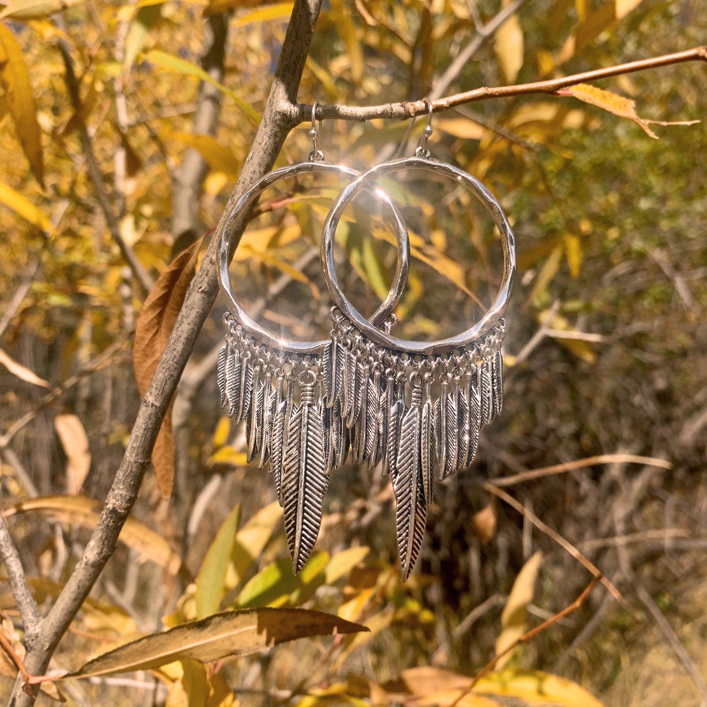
**How far away does the long feather pendant seen at column 410, row 486 sit from the point where this was shot?**
17.2 cm from the camera.

**What distance is the earring hook loop seen at column 425, row 132 from the camera at?**
It's about 18.6 cm away.

**How far off is the silver hoop earring seen at column 420, row 367 from whoever took this picture?**
Close to 17.8 cm.

**Let me know the depth of the curled dry leaf seen at column 218, row 640.**
It's 17.5 cm away.

**Along the viewing direction, how far away is the surface at column 274, row 442?**
17.4 cm from the camera.

**From where this photo was taken, how far away is the surface at column 254, row 364?**
The surface at column 254, row 364 sits about 17.9 cm away.

